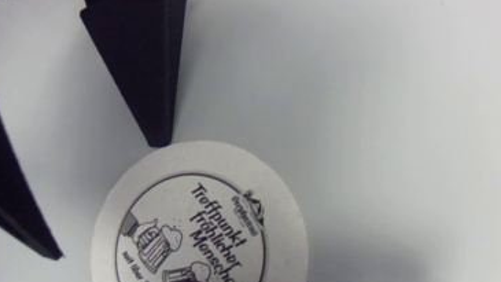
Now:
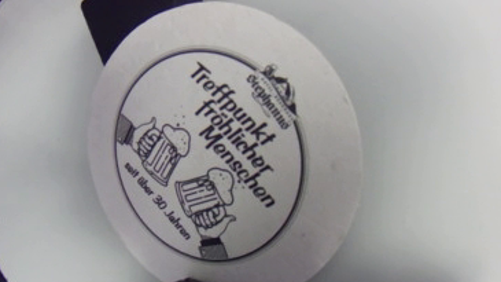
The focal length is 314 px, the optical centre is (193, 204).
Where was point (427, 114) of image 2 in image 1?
[386, 171]
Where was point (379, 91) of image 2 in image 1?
[341, 147]
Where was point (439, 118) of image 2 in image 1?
[399, 175]
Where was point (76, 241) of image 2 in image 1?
[60, 277]
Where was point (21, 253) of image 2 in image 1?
out of view
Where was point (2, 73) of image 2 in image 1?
out of view
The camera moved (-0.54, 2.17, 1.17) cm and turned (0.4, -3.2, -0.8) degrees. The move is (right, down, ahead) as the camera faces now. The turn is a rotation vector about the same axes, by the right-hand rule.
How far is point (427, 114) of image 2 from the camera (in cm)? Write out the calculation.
Match in image 1: (386, 171)
Lens distortion: too large to triangulate
Depth ≈ 8.7 cm
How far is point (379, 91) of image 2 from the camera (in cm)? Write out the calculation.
Match in image 1: (341, 147)
Lens distortion: too large to triangulate
Depth ≈ 9.7 cm
